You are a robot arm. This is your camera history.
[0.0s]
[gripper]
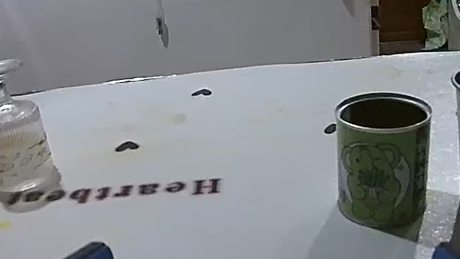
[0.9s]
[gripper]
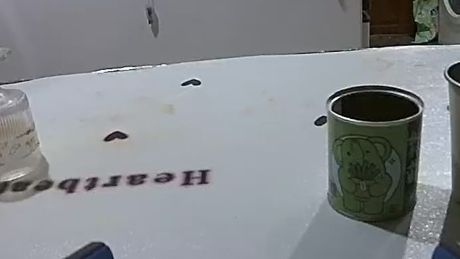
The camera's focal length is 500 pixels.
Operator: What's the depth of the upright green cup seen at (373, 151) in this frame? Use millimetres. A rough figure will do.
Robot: 339 millimeters.
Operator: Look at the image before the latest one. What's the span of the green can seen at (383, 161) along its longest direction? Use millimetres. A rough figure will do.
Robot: 108 millimeters.
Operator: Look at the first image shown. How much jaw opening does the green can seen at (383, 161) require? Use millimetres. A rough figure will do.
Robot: 67 millimeters.
